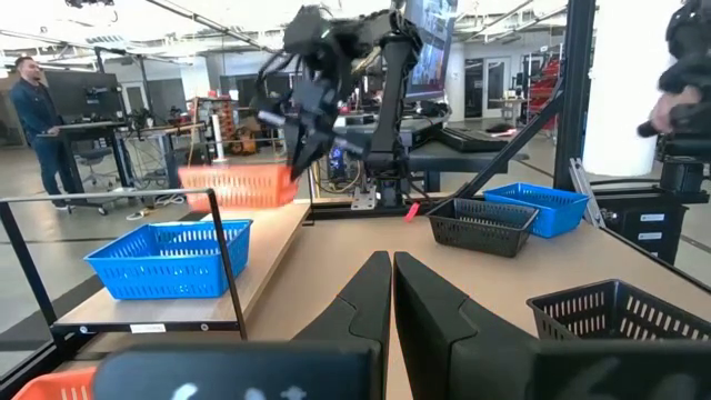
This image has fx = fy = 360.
Prompt: If I want the fingers aimed exactly at the black basket seen at (606, 310), how do I shift them without going forward? Give it in millimetres. Digits only. Use signs: + is right and down.
Response: 243, 172

Prompt: Give me the depth of the black basket seen at (606, 310). Give it in millimetres. Digits only.
Response: 366

